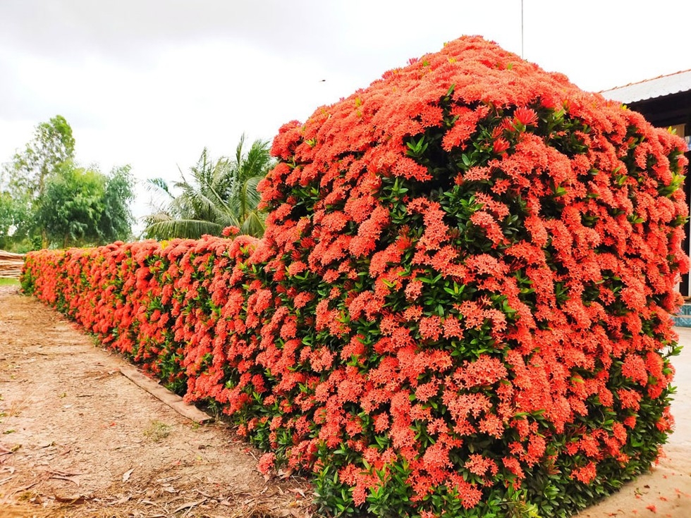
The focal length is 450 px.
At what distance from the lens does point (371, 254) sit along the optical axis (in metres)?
2.77

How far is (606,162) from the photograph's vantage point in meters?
2.97

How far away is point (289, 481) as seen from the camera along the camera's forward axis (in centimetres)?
333

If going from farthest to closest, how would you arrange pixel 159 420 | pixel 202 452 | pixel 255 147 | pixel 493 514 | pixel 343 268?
pixel 255 147, pixel 159 420, pixel 202 452, pixel 343 268, pixel 493 514

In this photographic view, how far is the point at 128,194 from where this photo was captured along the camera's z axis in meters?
33.0

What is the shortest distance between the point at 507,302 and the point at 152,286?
17.4 feet

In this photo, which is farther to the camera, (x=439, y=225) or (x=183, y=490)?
(x=183, y=490)

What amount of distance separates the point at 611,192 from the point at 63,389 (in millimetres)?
6268

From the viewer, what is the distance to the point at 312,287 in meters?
3.33

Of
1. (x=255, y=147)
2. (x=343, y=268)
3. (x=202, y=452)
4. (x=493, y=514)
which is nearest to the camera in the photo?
(x=493, y=514)

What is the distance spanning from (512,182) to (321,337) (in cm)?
161

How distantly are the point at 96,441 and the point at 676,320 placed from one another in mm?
10312

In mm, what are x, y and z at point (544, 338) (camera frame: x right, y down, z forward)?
(1107, 443, 2520)

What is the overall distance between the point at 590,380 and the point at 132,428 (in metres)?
4.04

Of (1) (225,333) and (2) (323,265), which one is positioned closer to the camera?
(2) (323,265)

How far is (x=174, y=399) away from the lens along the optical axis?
5180mm

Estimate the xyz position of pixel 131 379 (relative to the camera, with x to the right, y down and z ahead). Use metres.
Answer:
(-2.88, 1.62, 6.11)

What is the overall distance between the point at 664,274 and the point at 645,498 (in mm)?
1677

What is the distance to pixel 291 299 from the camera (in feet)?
11.5

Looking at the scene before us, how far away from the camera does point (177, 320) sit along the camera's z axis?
18.1 feet

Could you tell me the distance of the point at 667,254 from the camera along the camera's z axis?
3639mm

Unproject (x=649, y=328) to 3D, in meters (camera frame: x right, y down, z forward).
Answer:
(2.30, 0.53, 3.43)

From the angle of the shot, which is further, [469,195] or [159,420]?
[159,420]
